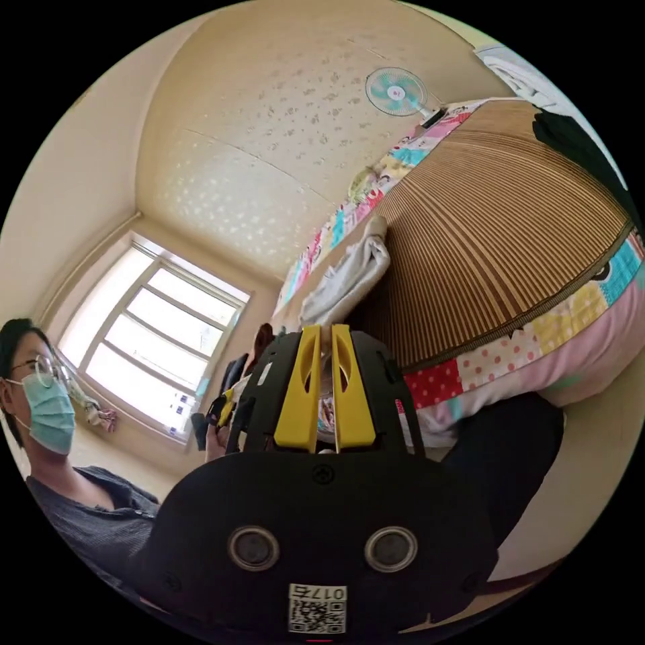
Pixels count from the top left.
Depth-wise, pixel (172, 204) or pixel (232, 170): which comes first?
Pixel (232, 170)
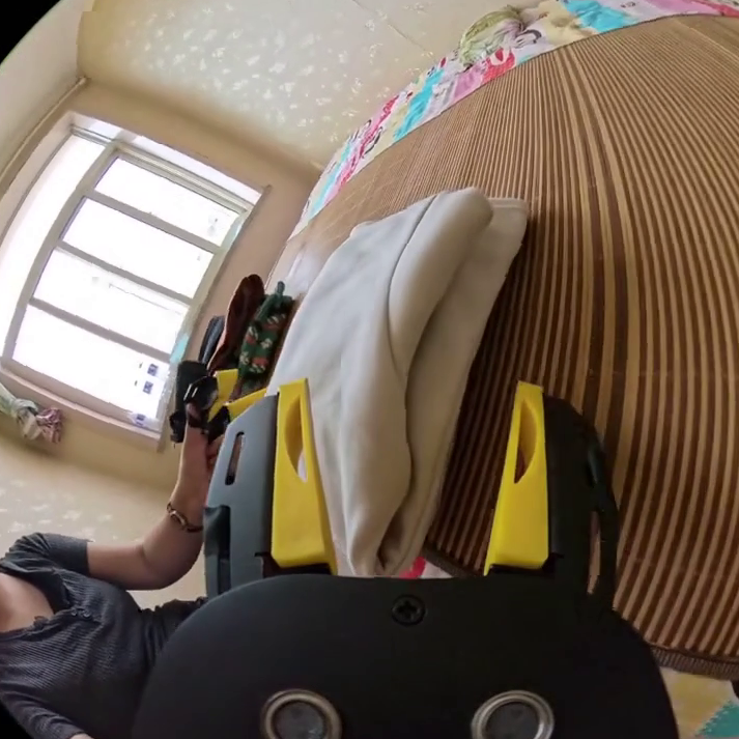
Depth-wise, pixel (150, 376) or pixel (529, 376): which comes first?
Pixel (529, 376)
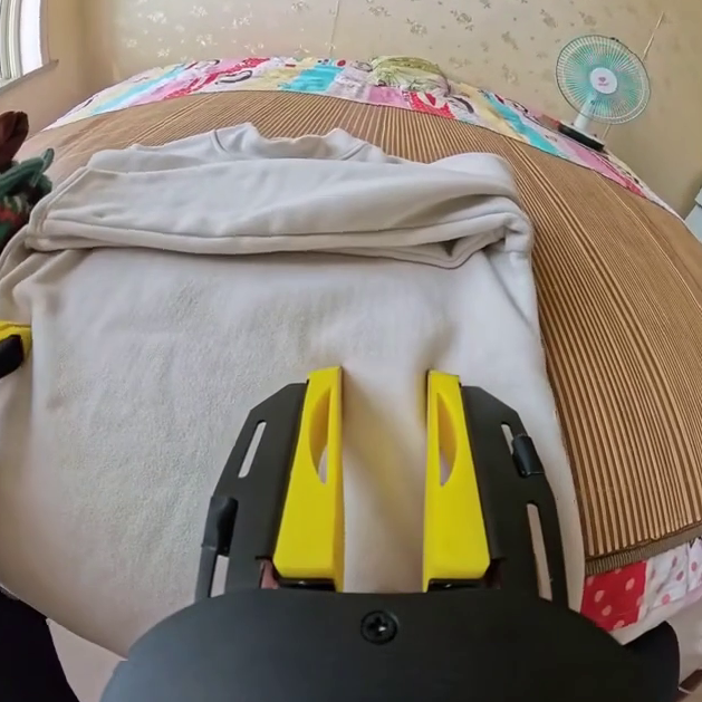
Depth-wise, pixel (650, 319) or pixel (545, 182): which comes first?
Pixel (650, 319)
